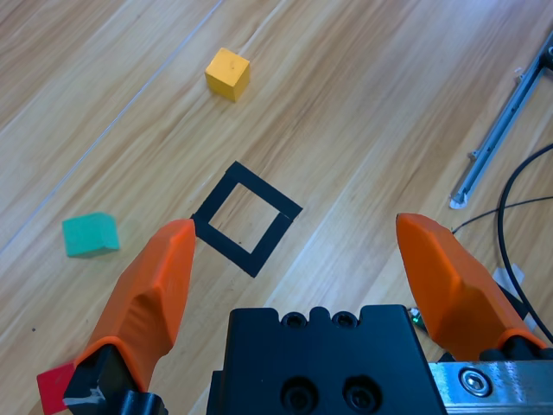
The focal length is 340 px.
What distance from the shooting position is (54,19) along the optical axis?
44.8 centimetres

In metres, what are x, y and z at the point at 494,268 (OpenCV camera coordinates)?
(0.266, 0.071, 0.409)

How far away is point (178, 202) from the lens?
409 mm

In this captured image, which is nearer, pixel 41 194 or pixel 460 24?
pixel 41 194

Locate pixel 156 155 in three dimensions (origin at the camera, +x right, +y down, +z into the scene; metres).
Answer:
(-0.147, -0.068, 0.419)

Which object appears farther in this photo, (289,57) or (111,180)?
(289,57)

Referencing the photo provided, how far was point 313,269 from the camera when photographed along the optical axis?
1.313 feet

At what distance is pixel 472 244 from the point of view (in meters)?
0.413

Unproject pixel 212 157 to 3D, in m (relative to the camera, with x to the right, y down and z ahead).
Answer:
(-0.077, -0.065, 0.421)

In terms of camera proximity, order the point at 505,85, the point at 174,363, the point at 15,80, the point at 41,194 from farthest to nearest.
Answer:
the point at 505,85 → the point at 15,80 → the point at 41,194 → the point at 174,363

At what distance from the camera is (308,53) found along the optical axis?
454 millimetres

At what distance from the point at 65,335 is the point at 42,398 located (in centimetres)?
6.1

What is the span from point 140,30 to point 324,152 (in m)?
0.295

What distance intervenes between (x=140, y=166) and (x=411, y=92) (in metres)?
0.363

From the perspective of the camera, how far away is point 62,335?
375 millimetres

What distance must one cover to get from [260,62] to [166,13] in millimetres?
147

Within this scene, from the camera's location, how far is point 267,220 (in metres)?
0.409

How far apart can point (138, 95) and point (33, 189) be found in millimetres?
171

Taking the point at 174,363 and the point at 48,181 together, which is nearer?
the point at 174,363

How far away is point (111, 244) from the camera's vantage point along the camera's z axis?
371mm

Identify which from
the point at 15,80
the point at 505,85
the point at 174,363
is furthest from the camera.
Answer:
the point at 505,85

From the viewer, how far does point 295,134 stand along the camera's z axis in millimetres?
431
